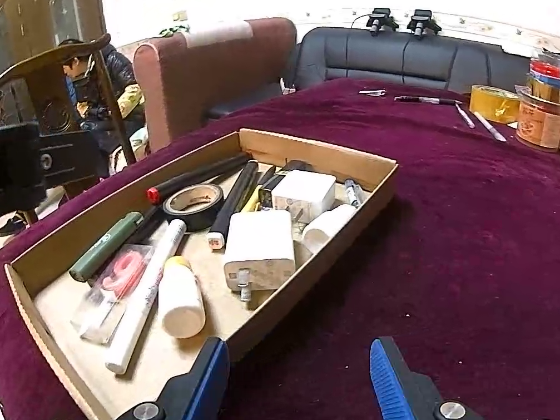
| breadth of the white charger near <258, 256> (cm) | 4.4 |
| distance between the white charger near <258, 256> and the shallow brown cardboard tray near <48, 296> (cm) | 19.1 |
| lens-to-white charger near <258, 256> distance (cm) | 21.5 |
